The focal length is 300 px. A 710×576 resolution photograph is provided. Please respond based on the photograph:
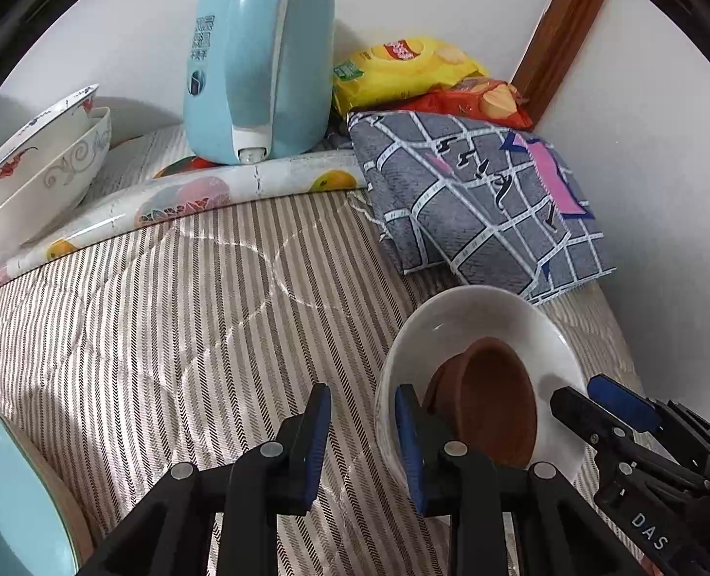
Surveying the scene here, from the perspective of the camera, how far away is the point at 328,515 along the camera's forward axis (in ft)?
0.403

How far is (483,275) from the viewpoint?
0.166 metres

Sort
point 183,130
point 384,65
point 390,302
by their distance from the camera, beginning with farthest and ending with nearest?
point 183,130
point 384,65
point 390,302

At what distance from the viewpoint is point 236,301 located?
180mm

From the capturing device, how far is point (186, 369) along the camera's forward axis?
15.1 cm

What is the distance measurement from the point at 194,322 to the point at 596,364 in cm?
33.9

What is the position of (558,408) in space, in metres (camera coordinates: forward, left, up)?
(0.121, -0.107, -0.060)

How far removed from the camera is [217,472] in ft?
0.219

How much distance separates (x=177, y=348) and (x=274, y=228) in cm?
11.1

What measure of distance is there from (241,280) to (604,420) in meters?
0.223

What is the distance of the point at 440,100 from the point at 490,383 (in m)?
0.291

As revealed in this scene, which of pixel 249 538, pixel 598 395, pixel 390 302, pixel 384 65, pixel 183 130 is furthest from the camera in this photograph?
pixel 183 130

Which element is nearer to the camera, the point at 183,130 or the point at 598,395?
the point at 598,395

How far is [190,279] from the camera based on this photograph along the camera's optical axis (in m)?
0.182

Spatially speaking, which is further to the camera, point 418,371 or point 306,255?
point 306,255

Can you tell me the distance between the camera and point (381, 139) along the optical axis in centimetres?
19.4

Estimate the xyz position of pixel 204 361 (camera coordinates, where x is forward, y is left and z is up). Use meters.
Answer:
(0.156, 0.088, -0.041)

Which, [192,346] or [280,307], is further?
[280,307]

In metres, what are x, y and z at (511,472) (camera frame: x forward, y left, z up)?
(0.064, -0.045, -0.051)

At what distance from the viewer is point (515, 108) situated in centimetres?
23.5

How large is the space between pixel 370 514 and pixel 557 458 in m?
0.107

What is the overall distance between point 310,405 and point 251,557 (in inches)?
2.48

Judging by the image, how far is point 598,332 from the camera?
0.234 meters
